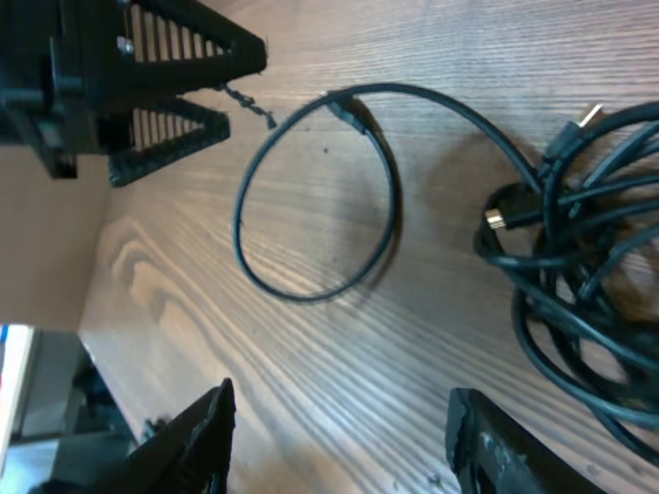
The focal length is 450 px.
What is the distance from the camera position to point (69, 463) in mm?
1963

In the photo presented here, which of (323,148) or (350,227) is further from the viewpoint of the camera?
(323,148)

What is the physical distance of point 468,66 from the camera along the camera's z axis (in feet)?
0.848

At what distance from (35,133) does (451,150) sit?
206 millimetres

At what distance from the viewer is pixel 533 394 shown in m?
0.206

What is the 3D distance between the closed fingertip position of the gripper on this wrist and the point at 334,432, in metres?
0.224

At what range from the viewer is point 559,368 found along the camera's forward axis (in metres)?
0.198

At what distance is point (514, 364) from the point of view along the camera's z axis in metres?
0.214

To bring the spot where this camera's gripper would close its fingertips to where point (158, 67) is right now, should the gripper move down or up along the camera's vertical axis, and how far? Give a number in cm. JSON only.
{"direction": "up", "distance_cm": 10.4}

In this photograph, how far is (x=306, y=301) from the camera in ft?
1.113

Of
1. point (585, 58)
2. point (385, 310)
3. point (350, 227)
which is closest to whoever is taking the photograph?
point (585, 58)

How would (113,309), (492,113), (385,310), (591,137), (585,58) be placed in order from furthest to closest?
(113,309) → (385,310) → (492,113) → (585,58) → (591,137)

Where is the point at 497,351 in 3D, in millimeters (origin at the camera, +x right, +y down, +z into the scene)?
(85, 53, 222)

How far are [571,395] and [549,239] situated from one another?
0.067m

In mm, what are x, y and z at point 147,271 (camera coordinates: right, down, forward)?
(-237, 31, 590)

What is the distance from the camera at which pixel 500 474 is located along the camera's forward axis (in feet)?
0.229

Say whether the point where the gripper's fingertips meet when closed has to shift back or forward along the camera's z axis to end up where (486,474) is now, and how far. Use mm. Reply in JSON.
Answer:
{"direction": "back", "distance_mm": 18}

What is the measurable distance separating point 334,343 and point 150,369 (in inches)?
12.88

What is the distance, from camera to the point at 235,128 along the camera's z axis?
464 mm

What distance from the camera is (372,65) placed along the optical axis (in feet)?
1.051

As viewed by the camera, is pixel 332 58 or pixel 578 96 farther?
pixel 332 58

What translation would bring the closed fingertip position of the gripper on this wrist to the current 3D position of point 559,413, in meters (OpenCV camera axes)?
(0.100, 0.041, 0.101)

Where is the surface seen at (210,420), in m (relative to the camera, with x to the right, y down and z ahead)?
(-0.021, 0.031, 0.079)

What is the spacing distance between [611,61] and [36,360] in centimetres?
215.7

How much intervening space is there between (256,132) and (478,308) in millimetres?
286

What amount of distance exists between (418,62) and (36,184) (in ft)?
2.180

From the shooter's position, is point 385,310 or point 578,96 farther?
point 385,310
